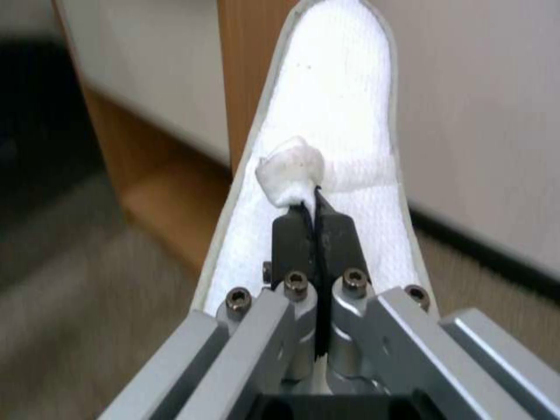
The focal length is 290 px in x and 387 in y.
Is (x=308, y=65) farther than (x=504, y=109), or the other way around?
(x=504, y=109)

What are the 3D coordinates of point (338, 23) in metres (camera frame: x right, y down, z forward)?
(0.040, -0.098, 0.198)

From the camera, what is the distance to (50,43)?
0.502m

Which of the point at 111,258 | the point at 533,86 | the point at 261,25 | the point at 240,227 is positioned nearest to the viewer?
the point at 240,227

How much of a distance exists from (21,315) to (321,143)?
2.094 ft

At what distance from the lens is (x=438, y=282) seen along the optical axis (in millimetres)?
574

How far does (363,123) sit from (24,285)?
0.696 m

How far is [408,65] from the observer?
1.762 feet

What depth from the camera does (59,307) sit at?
0.532m

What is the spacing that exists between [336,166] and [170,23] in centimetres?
22.1

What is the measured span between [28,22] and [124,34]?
25.6cm

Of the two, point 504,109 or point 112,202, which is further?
point 112,202

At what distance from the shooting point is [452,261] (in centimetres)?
60.8

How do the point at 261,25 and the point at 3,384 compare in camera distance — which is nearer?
the point at 261,25

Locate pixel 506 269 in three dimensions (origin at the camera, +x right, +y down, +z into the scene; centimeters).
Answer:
(44.8, 9.0, 56.3)

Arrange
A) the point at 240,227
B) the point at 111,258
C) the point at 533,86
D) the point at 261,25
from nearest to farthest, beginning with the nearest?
the point at 240,227, the point at 261,25, the point at 533,86, the point at 111,258

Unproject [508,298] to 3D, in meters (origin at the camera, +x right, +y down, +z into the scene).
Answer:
(0.445, 0.130, 0.553)

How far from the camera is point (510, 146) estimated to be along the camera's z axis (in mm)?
487

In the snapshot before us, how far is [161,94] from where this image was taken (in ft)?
1.162

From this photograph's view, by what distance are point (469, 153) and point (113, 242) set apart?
0.747 meters

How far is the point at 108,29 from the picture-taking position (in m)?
0.363

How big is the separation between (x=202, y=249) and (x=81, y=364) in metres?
0.238

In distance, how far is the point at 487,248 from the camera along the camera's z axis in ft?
1.872
